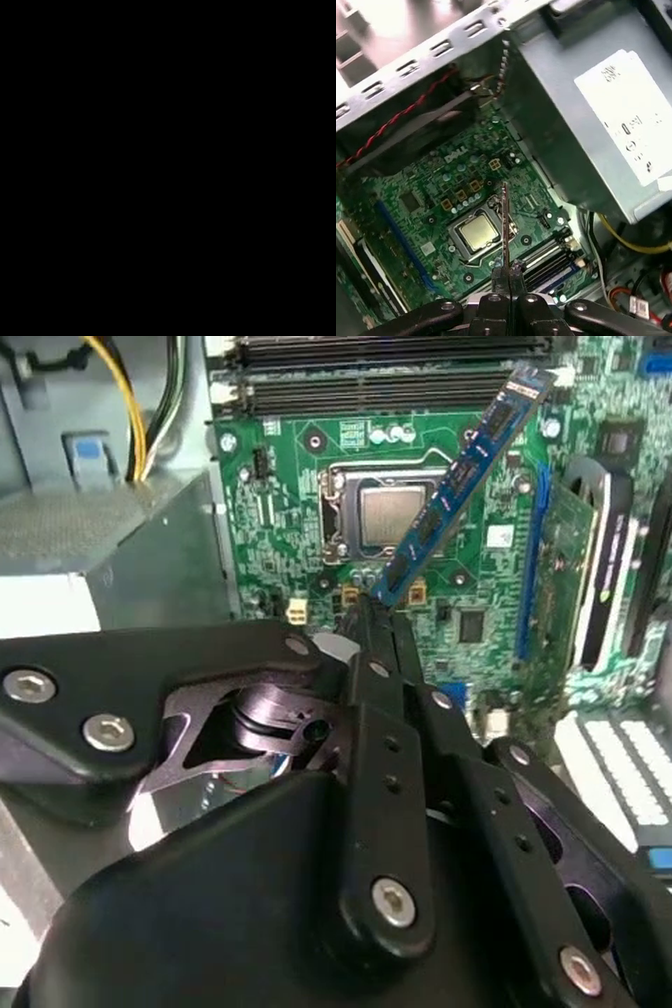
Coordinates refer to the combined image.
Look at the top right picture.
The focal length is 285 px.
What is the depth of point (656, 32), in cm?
17.3
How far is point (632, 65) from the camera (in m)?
0.174
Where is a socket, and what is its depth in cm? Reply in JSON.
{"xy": [475, 232], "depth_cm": 30.4}
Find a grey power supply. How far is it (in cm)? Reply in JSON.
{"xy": [604, 114], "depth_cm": 17.3}
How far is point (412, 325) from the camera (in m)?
0.088
